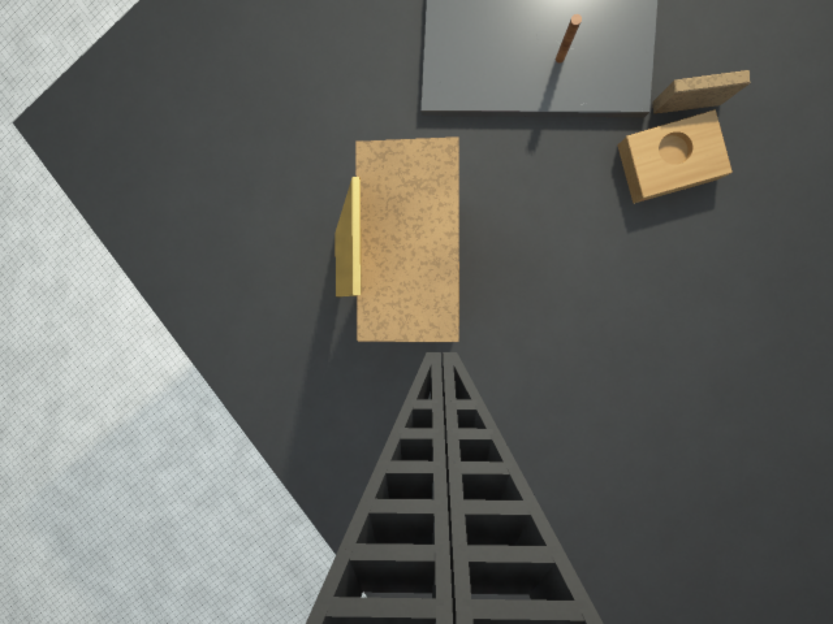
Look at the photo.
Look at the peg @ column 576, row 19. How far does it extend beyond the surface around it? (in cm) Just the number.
5
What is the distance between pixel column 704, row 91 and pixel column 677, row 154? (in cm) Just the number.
4
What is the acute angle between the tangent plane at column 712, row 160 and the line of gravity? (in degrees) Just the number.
90
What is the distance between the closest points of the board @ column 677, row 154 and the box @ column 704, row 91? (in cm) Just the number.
1
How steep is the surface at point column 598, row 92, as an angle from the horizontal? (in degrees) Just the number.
0
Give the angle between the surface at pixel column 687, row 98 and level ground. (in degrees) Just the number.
90
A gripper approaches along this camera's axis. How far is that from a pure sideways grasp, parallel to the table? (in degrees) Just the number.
84
